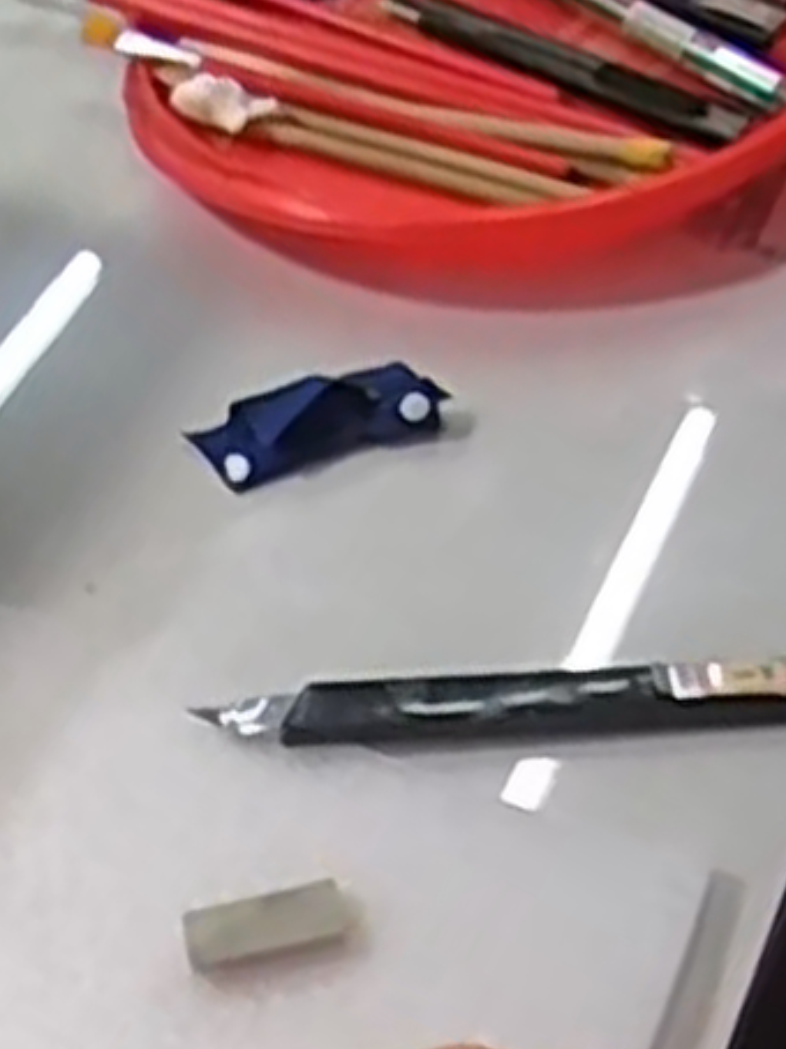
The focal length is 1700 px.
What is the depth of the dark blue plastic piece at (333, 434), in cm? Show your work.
Edge pixels: (200, 456), (443, 388)
Actual size ≈ 6.9 cm
Size in the image = √((443 − 200)² + (456 − 388)²) = 252 px
Distance from the camera = focal length × actual size / size in the image = 1700 × 6.9 / 252 = 46.5 cm
